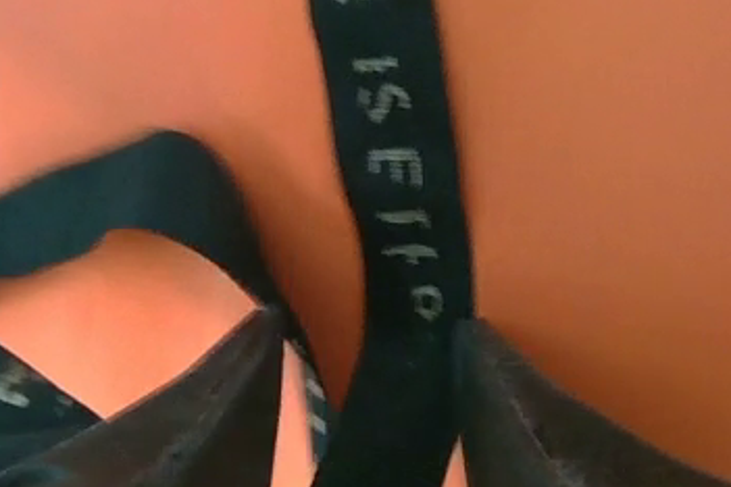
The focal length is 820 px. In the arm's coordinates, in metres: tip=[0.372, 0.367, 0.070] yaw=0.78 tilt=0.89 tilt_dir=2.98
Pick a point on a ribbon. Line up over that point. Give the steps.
Ribbon: at (363, 42)
Going straight down, the gripper lands at: (367, 330)
Offset right in the picture: about 0.005 m
Offset up in the picture: about 0.050 m
Picture right, in the arm's axes = (cos(yaw), sin(yaw)) = (cos(0.78), sin(0.78)) = (0.711, 0.703)
Picture up, in the arm's axes = (-sin(yaw), cos(yaw)) = (-0.703, 0.711)
Move = offset right * picture right + offset up * picture up = 0.005 * (0.711, 0.703) + 0.050 * (-0.703, 0.711) = (-0.032, 0.039) m
New position = tip + move = (0.372, 0.367) + (-0.032, 0.039) = (0.340, 0.406) m
Distance to move = sqrt((-0.032)^2 + 0.039^2) = 0.050 m
Lined up before the move (within 0.02 m)? 0.050 >= 0.02, so no
